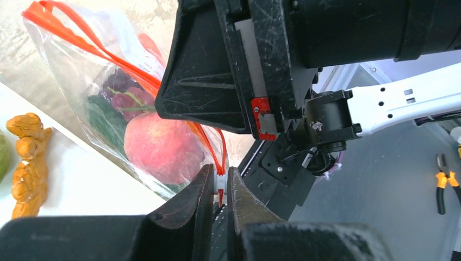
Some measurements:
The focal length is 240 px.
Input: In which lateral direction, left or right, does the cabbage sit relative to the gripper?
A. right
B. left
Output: B
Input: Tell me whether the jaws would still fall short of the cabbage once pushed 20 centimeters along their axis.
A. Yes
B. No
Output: B
